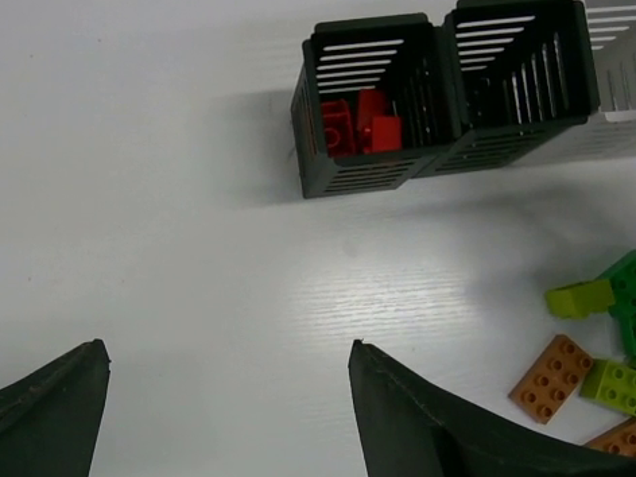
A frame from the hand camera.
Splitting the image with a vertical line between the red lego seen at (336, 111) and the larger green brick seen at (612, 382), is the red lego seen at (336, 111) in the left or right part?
left

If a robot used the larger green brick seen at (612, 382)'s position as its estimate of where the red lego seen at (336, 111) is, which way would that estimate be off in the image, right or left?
right

